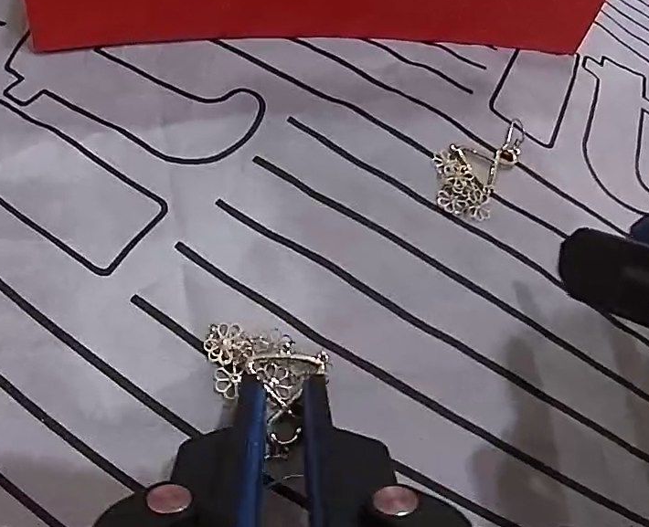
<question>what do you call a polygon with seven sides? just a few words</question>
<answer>a heptagon</answer>
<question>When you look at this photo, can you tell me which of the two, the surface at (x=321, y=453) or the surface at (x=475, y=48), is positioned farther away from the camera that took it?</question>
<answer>surface at (x=475, y=48)</answer>
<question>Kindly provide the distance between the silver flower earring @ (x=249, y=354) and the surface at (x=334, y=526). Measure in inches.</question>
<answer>2.4</answer>
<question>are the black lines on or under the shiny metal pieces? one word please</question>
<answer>under</answer>
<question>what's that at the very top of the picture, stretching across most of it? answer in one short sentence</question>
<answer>it's a plain red object with a straight-edged, boxy look.</answer>
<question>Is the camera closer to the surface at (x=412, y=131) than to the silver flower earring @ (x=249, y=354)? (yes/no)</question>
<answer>no</answer>
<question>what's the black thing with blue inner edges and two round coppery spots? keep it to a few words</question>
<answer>a gripper</answer>
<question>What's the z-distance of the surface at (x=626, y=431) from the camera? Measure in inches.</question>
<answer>5.7</answer>
